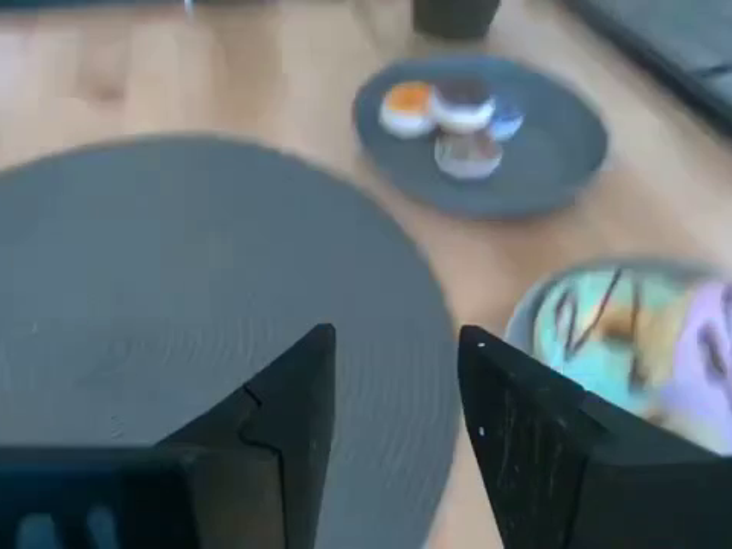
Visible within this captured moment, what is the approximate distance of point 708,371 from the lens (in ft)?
0.661

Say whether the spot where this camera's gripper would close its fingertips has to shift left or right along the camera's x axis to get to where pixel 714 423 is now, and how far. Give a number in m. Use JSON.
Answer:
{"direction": "right", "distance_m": 0.128}

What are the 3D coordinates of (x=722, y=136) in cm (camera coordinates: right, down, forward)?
(29.7, -11.5, 41.4)

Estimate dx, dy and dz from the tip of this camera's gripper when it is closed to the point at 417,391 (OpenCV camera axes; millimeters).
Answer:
(18, 42, 150)

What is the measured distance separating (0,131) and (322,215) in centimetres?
27.7

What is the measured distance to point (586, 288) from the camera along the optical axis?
0.272 metres

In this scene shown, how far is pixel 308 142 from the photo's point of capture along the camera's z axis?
39.2cm

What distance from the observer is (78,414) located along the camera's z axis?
24.2cm

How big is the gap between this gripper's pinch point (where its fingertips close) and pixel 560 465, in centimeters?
4.8

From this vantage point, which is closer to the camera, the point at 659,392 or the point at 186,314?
the point at 659,392

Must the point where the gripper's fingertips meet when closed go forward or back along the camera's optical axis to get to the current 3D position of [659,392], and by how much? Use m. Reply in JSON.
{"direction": "forward", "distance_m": 0.111}

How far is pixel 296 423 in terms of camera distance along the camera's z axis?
0.065 metres

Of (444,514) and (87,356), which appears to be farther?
(87,356)

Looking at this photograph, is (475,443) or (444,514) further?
(444,514)

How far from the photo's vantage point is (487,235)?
1.100 feet

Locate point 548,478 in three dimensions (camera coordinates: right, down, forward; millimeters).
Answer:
(25, 28, 68)

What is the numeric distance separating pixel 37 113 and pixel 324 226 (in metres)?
0.277

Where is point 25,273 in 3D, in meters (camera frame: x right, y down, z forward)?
(-0.208, 0.000, 0.296)

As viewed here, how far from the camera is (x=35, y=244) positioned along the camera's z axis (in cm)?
31.1

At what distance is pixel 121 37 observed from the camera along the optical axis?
19.36 inches

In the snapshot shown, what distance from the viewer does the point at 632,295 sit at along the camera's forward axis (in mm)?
262

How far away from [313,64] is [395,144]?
14.7 cm

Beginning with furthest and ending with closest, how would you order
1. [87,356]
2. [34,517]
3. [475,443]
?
[87,356] → [475,443] → [34,517]

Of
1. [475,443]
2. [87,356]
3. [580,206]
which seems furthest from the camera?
[580,206]

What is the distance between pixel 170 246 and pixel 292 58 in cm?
25.7

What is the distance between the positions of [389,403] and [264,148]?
228 mm

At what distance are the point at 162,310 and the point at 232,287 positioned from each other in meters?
0.042
